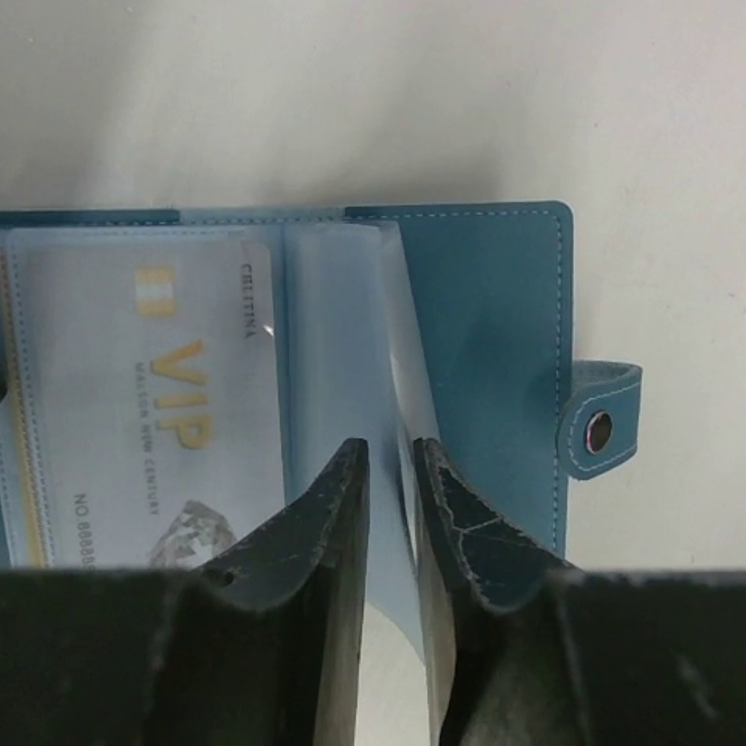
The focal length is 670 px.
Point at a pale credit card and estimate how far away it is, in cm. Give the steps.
Location: (140, 426)
Endpoints: (11, 397), (277, 397)
Size in pixels = 277 - 11 = 266 px
Actual size ~ 6.0 cm
Distance = focal length * actual size / size in pixels = 670 * 6.0 / 266 = 15.1 cm
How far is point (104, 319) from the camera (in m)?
0.153
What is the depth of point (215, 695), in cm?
4.1
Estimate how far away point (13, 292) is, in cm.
14.8
